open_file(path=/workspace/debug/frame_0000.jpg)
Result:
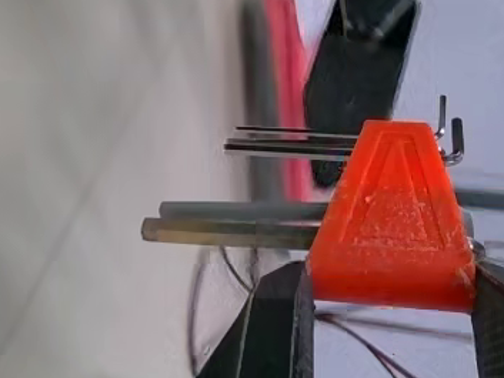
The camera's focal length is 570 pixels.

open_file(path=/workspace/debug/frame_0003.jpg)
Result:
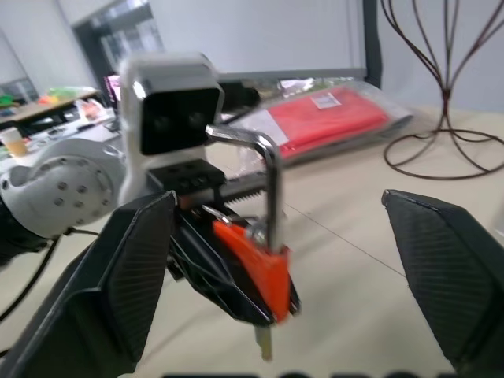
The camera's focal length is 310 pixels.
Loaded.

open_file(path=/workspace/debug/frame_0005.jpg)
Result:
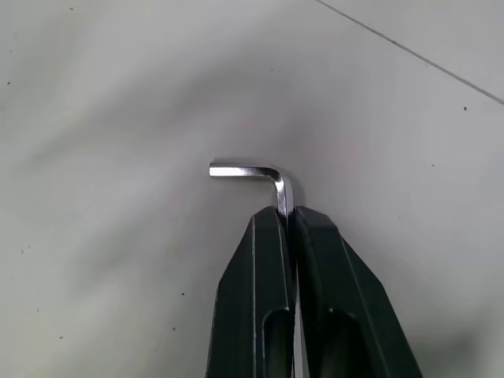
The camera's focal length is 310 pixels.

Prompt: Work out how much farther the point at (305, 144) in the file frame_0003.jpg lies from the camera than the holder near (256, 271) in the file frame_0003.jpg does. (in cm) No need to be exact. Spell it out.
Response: thirty-six centimetres

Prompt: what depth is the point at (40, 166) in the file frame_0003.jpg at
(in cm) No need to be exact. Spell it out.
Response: twenty-one centimetres

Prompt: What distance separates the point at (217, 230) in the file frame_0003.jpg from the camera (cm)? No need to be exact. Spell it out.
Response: fifteen centimetres

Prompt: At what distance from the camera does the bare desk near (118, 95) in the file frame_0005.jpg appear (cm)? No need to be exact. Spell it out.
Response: twelve centimetres

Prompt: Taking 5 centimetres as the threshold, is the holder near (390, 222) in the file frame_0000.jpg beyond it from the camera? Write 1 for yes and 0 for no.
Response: 1

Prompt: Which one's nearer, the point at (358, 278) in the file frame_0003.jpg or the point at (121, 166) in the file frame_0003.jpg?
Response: the point at (121, 166) in the file frame_0003.jpg

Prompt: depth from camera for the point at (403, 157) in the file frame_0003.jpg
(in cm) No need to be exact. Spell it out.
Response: forty-six centimetres

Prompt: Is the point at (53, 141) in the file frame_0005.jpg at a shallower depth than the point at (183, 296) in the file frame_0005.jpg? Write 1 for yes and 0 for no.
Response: 0

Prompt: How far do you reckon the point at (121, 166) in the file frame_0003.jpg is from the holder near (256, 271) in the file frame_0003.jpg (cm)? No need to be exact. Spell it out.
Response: sixteen centimetres

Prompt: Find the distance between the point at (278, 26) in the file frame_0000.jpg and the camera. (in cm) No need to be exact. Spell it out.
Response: forty-three centimetres

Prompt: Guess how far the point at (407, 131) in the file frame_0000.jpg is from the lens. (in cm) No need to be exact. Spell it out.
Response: thirteen centimetres

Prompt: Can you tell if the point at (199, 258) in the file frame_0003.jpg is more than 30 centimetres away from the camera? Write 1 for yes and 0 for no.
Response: 0

